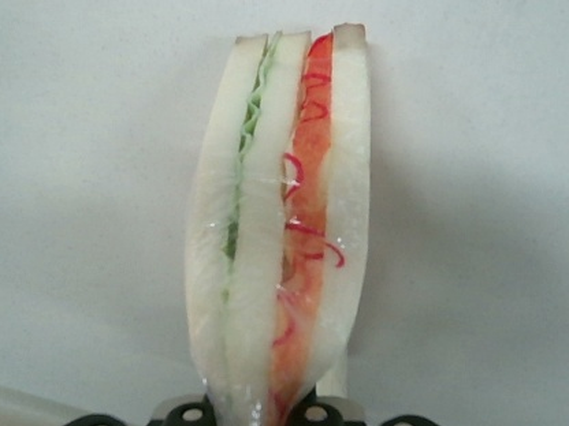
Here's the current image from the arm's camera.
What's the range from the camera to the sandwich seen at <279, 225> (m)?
0.132 metres
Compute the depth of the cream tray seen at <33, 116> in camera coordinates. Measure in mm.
223 millimetres
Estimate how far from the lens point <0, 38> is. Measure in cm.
21.5 centimetres
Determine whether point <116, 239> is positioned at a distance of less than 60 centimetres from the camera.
yes
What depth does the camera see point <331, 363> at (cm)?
12.7 centimetres
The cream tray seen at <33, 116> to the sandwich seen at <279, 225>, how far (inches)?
5.7 inches
